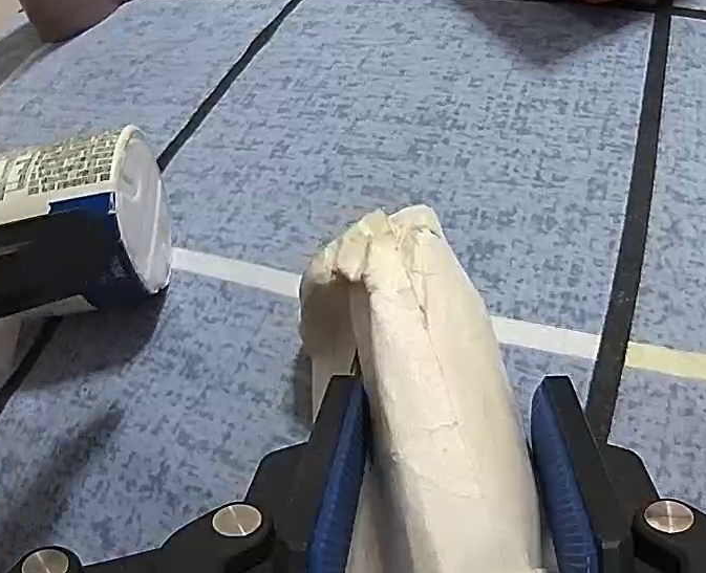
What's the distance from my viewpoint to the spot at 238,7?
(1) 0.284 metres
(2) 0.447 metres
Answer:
(1)
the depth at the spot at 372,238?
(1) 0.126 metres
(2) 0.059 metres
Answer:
(1)
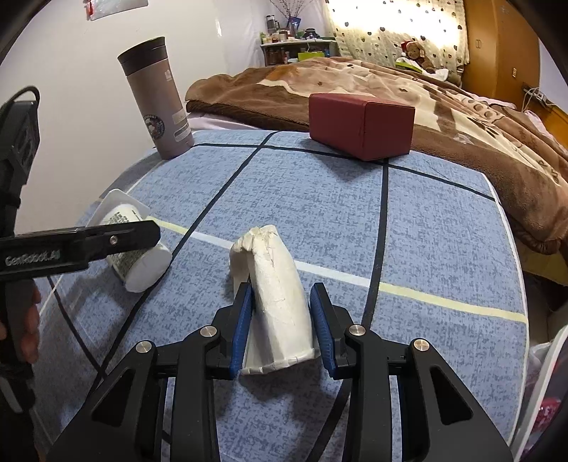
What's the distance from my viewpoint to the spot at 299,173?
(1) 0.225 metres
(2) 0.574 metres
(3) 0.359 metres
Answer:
(1)
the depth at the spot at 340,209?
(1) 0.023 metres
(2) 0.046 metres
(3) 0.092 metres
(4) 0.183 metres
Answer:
(4)
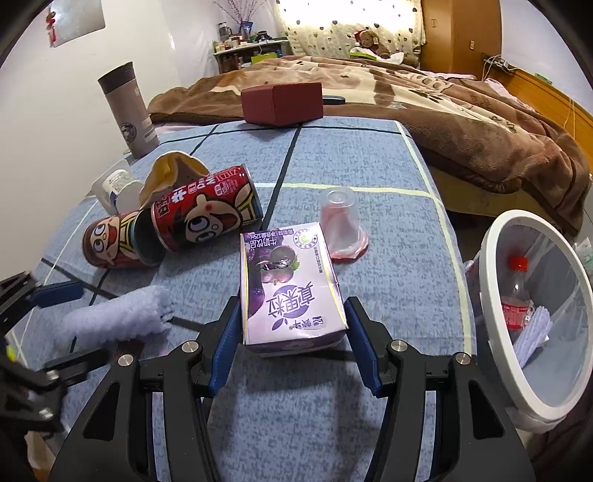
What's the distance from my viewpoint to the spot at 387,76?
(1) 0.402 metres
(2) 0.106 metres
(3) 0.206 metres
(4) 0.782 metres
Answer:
(4)
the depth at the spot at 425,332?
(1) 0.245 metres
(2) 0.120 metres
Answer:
(2)
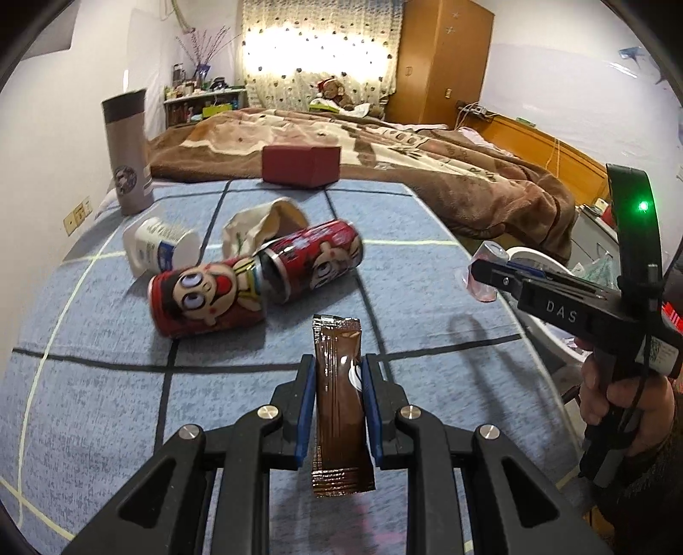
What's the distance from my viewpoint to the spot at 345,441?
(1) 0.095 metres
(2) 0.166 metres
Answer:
(1)
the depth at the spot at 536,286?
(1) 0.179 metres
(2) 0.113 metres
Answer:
(2)
